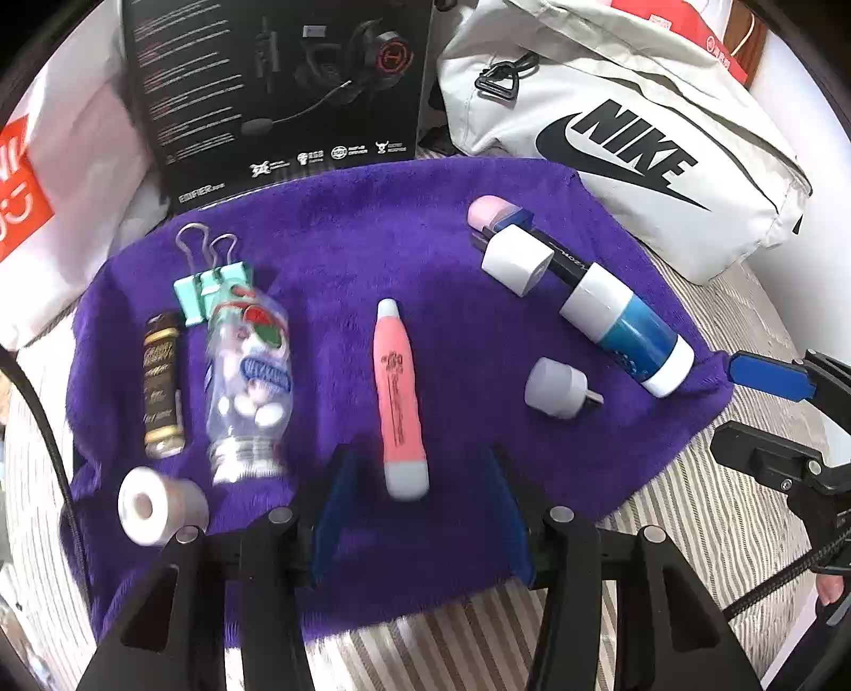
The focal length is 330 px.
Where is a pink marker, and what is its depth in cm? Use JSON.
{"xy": [406, 466], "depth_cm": 11.7}
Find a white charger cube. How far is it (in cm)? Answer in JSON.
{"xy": [515, 260], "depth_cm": 15.7}
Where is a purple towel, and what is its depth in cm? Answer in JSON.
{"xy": [335, 243], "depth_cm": 17.9}
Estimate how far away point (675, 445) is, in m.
0.109
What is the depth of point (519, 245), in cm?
15.8
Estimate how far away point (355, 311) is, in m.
0.159
